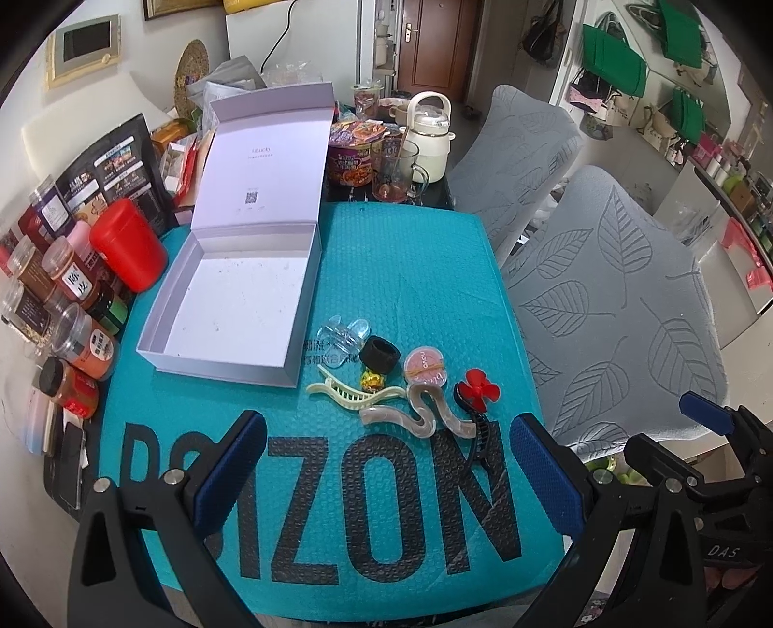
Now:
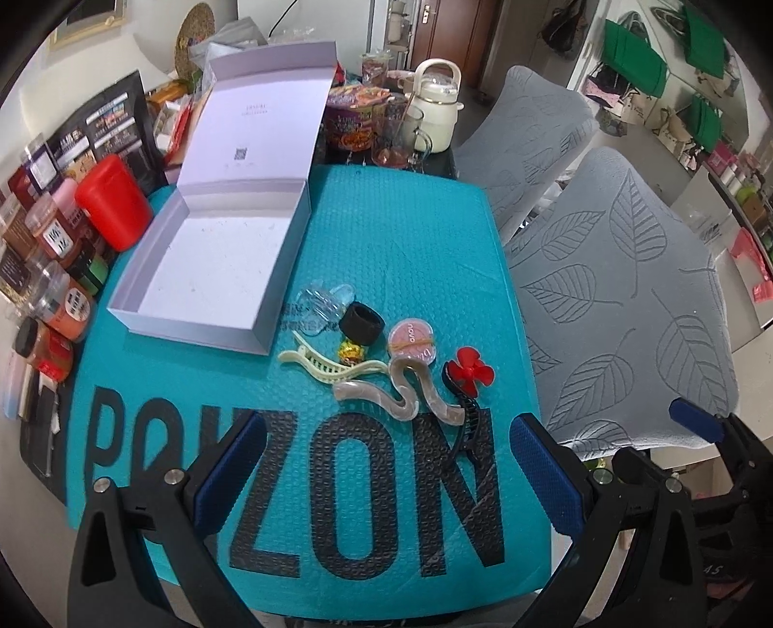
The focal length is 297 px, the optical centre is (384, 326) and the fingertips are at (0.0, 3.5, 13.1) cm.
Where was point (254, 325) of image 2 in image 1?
[284, 363]
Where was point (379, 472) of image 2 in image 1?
[405, 484]
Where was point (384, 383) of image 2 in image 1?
[403, 406]
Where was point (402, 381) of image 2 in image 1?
[420, 403]
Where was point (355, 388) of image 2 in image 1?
[379, 412]
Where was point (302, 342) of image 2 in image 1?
[328, 374]
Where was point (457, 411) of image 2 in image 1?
[469, 425]
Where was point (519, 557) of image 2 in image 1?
[535, 551]
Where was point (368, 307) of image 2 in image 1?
[384, 339]
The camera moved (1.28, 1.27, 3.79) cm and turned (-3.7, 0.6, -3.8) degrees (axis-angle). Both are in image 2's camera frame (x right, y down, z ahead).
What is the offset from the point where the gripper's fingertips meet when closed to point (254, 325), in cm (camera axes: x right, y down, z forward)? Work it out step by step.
Match in image 1: (284, 363)
Lens distortion: too large to triangulate
Depth by eye ≈ 25.8 cm
Right of the camera ≈ -12.2 cm
Down from the camera ≈ -0.1 cm
From the fingertips = (right, down, depth) - fingertips = (-12.2, -0.1, 25.8) - (0.0, 3.5, 13.1) = (-12.2, -3.6, 12.7) cm
Between the fingers? no
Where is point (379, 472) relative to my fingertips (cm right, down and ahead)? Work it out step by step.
Match in image 1: (405, 484)
Lens distortion: large, but it has little effect on this depth
Corrected for the turn = (405, 484) rotated by (3.7, -0.6, 3.8) degrees = (392, 461)
Disparity in x = 392 - 379 = 13 px
Pixels from centre = 392 - 384 = 8 px
Depth = (focal length * move right - pixels from centre * move ahead) / disparity = (297 * 1.28 - 8 * 3.79) / 13 = (380.16 - 30.32) / 13 = 349.84 / 13 = 26.9 cm
Right of the camera ≈ -0.5 cm
Down from the camera ≈ 14.5 cm
From the fingertips = (right, down, depth) - fingertips = (-0.5, 14.5, 26.9) - (0.0, 3.5, 13.1) = (-0.5, 11.0, 13.8) cm
Between the fingers? no
